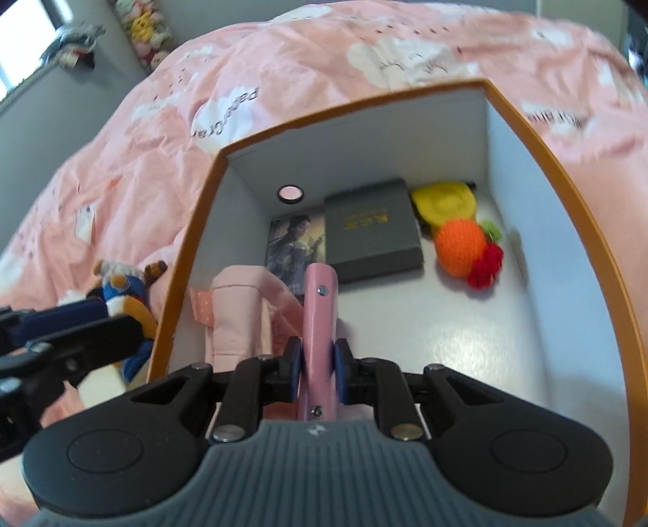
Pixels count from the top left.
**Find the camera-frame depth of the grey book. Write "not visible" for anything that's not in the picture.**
Around 22.7 centimetres.

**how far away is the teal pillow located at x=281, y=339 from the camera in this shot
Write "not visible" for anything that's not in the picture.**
not visible

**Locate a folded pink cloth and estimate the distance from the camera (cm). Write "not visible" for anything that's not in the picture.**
x=238, y=315, 16.2 centimetres

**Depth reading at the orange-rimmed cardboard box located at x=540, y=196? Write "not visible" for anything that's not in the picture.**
13.3 centimetres.

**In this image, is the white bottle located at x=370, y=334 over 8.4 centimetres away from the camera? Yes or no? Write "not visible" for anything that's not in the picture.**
not visible

